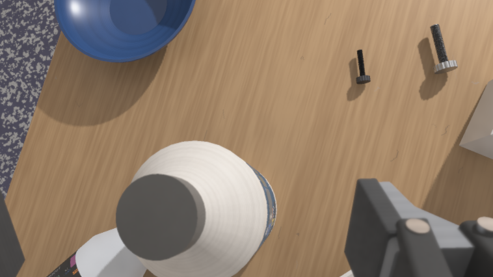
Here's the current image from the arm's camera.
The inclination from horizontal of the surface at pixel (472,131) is 90 deg.
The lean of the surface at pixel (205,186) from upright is 33 deg.
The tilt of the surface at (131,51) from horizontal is 39 deg.
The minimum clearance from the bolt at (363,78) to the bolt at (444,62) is 0.042 metres.
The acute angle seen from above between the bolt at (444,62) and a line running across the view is 80 deg.
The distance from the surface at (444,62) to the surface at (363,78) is 0.052 metres.
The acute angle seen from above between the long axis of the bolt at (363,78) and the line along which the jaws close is 87 deg.
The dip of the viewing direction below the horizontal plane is 79 deg.
